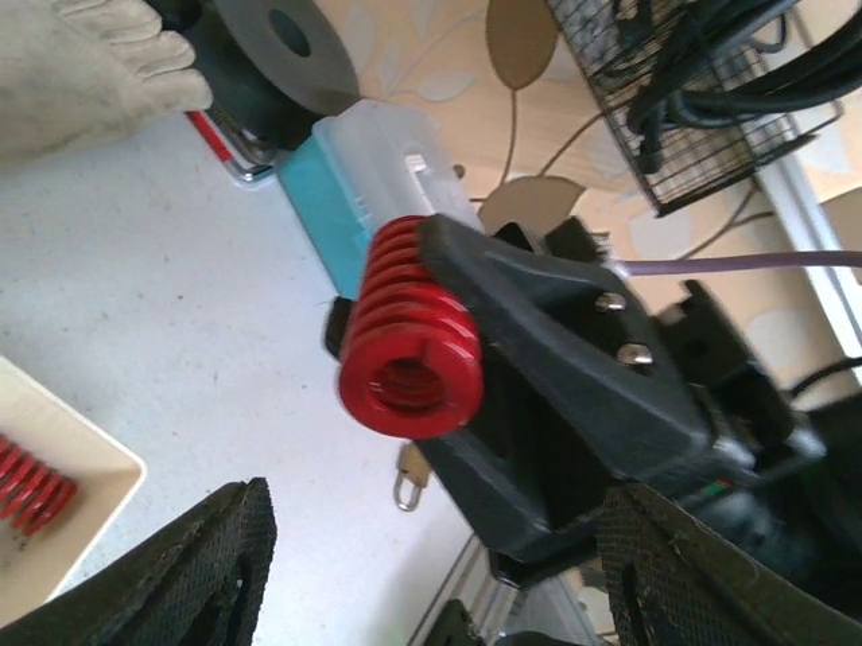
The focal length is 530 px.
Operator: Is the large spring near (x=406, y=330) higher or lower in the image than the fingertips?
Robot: higher
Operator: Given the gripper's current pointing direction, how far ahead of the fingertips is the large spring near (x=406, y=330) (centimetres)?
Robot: 2.8 centimetres
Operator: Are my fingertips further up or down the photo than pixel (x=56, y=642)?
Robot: up
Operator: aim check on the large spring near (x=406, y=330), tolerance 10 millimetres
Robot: no
